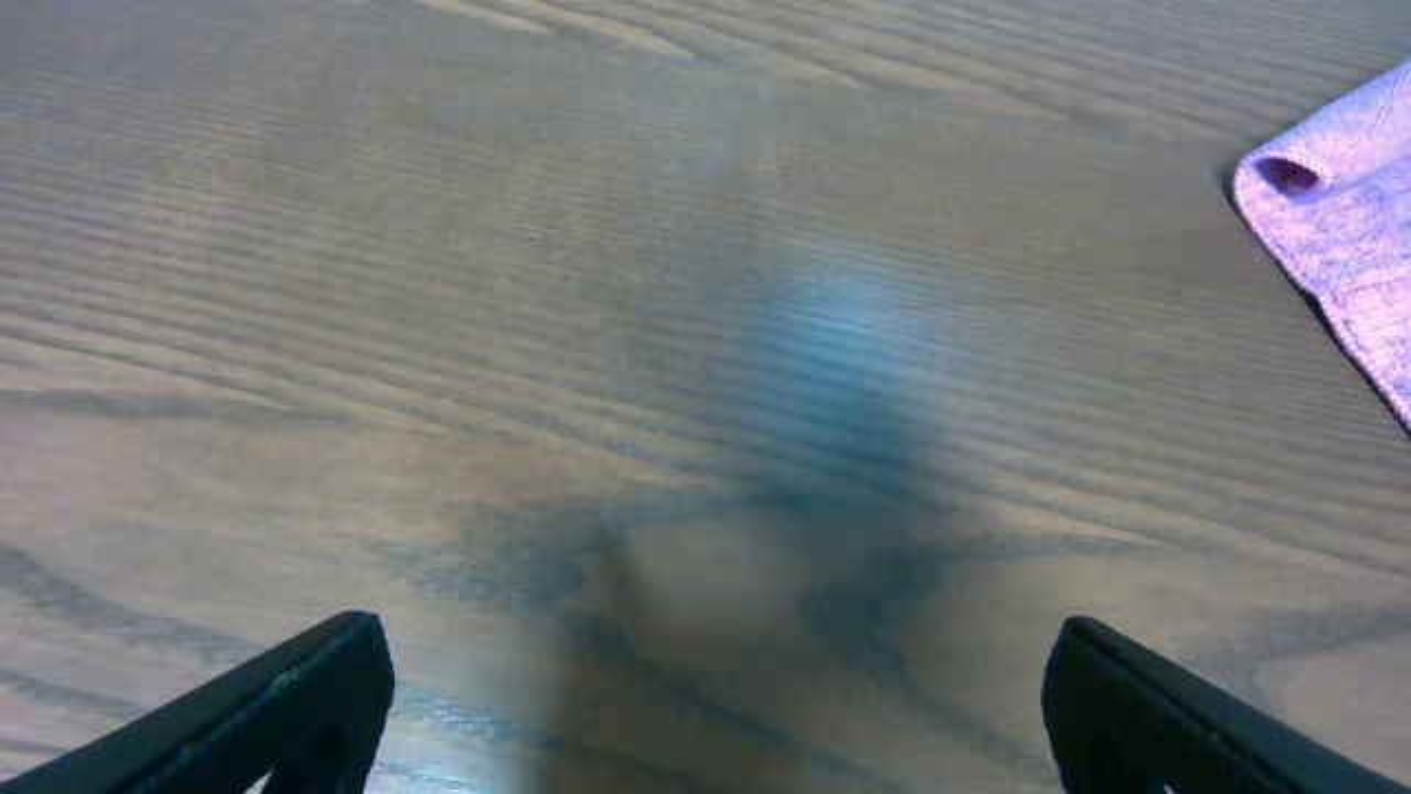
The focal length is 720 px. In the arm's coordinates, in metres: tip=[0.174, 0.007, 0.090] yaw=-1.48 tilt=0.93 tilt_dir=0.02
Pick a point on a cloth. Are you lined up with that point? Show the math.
Cloth: at (1345, 199)
Spot straight below the gripper: (668, 707)
Gap right in the image ≈ 0.265 m
Gap up in the image ≈ 0.190 m
Image right, in the arm's axes = (cos(yaw), sin(yaw)) = (cos(-1.48), sin(-1.48)) = (0.091, -0.996)
Image up, in the arm's axes = (-sin(yaw), cos(yaw)) = (0.996, 0.091)
Move = gap right * image right + gap up * image up = 0.265 * (0.091, -0.996) + 0.190 * (0.996, 0.091) = (0.213, -0.247) m
Target = tip + move = (0.174, 0.007) + (0.213, -0.247) = (0.387, -0.240) m
Distance to move = sqrt(0.213^2 + (-0.247)^2) = 0.326 m
Lined up (within 0.02 m)? 0.326 >= 0.02, so no
